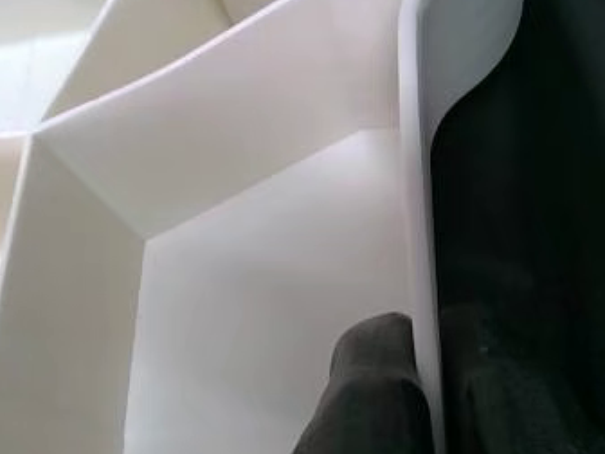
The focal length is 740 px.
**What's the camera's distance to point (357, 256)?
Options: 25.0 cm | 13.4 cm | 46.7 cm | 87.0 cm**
13.4 cm

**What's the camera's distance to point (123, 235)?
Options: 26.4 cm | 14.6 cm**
14.6 cm

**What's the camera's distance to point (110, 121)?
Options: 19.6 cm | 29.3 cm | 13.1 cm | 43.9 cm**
13.1 cm

